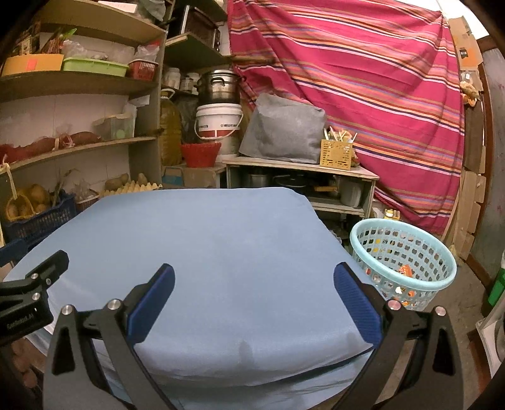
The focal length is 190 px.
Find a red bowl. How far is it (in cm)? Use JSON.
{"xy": [200, 153], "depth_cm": 94.5}
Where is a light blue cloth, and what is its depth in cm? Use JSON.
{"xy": [202, 246], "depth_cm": 33.2}
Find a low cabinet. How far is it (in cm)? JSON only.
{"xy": [300, 177], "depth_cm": 102.5}
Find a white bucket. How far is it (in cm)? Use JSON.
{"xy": [219, 121], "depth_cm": 107.1}
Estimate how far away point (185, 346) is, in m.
0.15
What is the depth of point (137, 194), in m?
0.61
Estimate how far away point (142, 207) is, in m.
0.49
